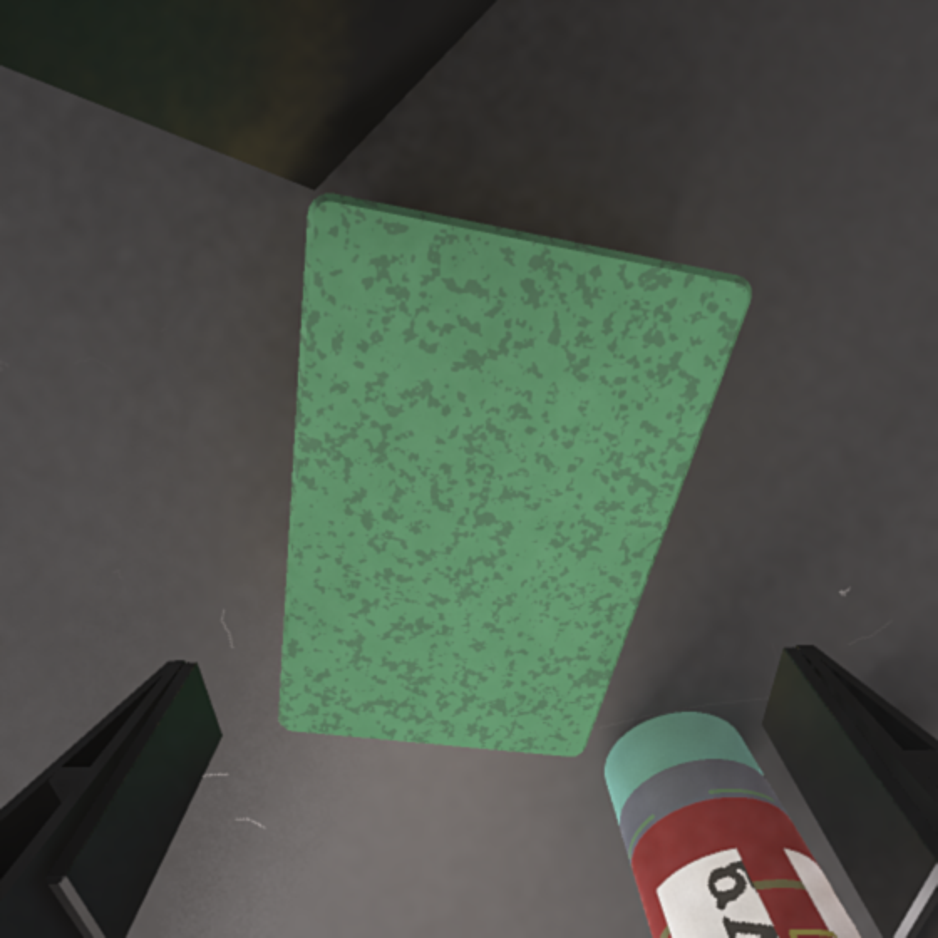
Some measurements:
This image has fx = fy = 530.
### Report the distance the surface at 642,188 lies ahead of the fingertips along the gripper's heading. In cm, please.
Roughly 5 centimeters.

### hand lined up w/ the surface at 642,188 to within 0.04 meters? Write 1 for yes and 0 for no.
0

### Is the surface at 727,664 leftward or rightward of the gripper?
The surface at 727,664? right.

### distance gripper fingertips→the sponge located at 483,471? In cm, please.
Around 3 centimeters to the sponge located at 483,471.

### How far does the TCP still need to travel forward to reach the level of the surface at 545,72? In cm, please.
Still 5 centimeters.

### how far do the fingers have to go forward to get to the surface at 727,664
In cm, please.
That'd be 5 centimeters.

